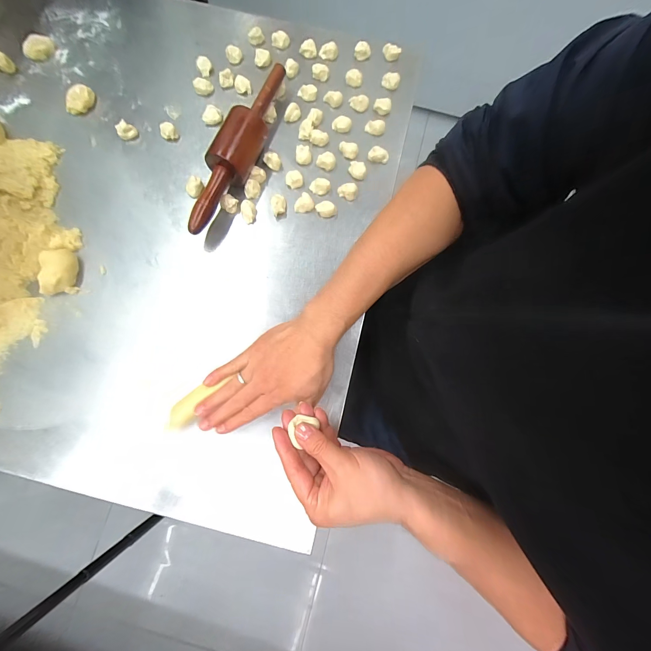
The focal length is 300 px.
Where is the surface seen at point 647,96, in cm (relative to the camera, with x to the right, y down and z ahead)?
(21.9, -15.6, 20.4)

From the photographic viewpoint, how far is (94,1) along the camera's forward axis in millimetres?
539

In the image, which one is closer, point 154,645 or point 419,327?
point 419,327

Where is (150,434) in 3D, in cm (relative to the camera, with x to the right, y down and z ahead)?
(-22.7, 14.2, 38.9)

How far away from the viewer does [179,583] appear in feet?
3.708

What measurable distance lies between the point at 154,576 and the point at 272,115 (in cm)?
153.1

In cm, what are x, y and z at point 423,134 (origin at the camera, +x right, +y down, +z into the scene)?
(50.4, -98.1, 153.7)

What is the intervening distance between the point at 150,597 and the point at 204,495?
1.118 meters

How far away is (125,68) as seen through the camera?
1.663 ft

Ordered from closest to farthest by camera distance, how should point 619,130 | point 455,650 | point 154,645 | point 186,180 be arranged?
point 619,130 < point 186,180 < point 154,645 < point 455,650

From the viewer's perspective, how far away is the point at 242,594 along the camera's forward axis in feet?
3.839

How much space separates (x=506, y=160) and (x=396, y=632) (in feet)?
4.901

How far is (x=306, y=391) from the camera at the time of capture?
1.133 ft

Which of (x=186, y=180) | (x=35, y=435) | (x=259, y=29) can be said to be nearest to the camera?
(x=35, y=435)

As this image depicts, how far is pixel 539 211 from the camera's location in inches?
10.43

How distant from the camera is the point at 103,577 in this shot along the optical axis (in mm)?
1046

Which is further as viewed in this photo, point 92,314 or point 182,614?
point 182,614

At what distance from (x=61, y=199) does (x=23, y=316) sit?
0.600 feet

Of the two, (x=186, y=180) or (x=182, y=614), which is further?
(x=182, y=614)

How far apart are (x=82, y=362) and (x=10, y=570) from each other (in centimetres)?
129.7

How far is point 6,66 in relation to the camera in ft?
1.600

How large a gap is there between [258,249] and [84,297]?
0.828 feet

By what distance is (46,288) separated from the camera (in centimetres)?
40.5
